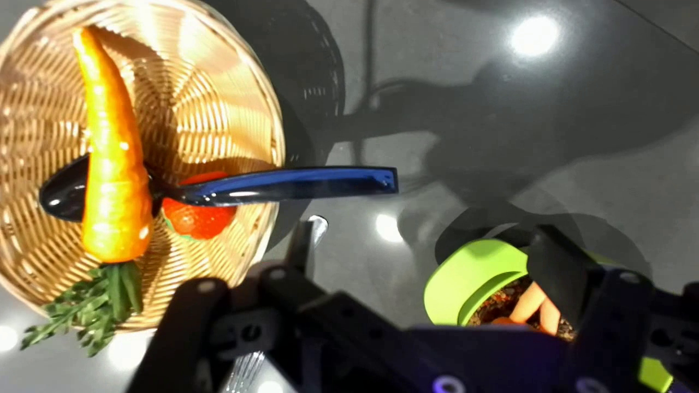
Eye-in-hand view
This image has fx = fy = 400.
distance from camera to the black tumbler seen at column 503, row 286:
Not in this picture
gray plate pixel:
Not in this picture
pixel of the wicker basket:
column 235, row 126
